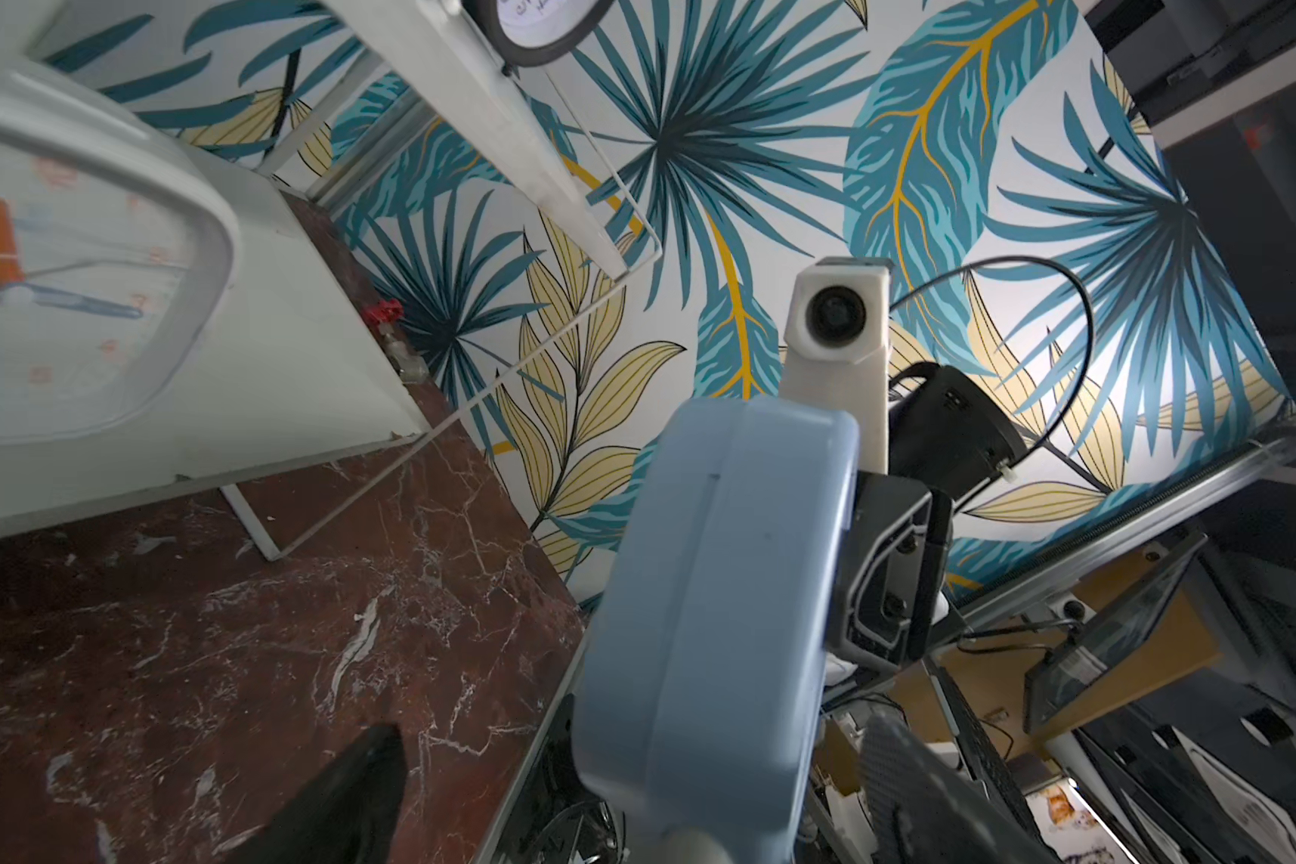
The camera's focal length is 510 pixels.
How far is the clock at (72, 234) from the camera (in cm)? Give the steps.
Real span ≈ 9.3 cm
Edges: (72, 82), (72, 435)
Span in the image = 435 − 82 = 353 px
Distance = focal length × real span ÷ span in the image = 510 × 9.3 ÷ 353 = 13.4 cm
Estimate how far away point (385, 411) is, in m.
0.324
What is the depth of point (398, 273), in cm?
80.2
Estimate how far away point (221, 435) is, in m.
0.213
